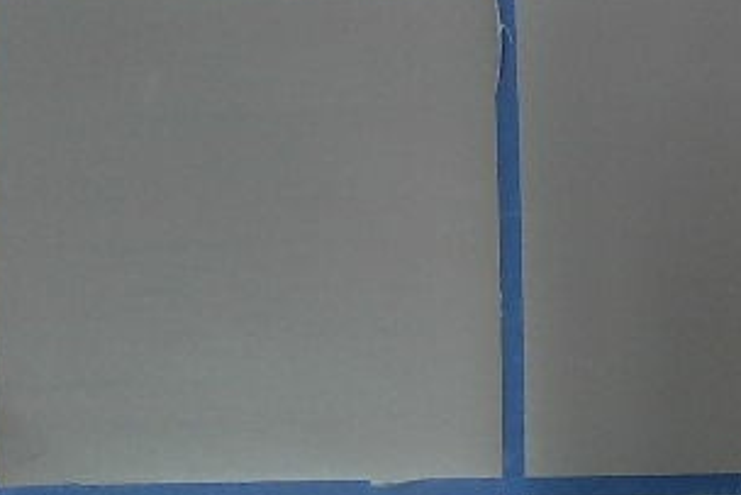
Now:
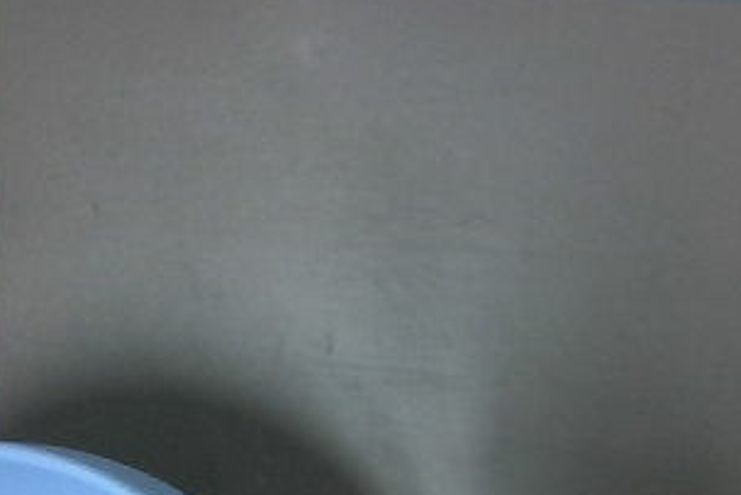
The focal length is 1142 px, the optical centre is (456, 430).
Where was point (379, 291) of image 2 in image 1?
out of view
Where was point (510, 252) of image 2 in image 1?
out of view
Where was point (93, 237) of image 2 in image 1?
out of view
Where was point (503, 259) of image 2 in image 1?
out of view
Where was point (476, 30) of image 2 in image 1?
out of view
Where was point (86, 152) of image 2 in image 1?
out of view
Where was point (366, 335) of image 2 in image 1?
out of view
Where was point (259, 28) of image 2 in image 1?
out of view
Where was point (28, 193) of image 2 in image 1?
out of view
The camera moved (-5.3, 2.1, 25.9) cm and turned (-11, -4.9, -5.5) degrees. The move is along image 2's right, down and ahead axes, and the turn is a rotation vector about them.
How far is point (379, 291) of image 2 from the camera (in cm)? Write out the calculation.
Same point in image 1: out of view, so can't triangulate
Depth ≈ 25.2 cm
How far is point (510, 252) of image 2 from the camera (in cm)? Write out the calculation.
Same point in image 1: out of view, so can't triangulate
Depth ≈ 24.5 cm
